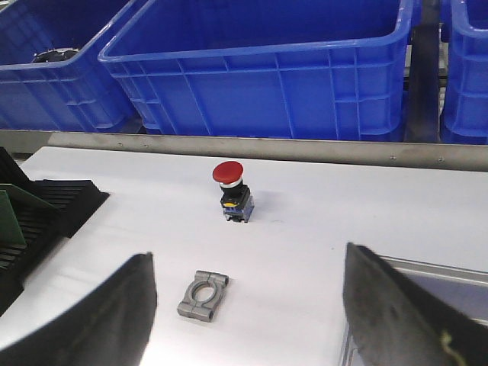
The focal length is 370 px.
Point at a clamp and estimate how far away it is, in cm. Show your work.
Pixel: (191, 308)
Opposite edges: (192, 317), (213, 273)
Apparent size = √((213 − 192)² + (317 − 273)²) = 49 px
Real size ≈ 5.1 cm
Distance from the camera = focal length × real size ÷ apparent size = 370 × 5.1 ÷ 49 = 38.5 cm
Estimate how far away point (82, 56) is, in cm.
59.5
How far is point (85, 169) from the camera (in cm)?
67.3
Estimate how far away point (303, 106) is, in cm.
50.1
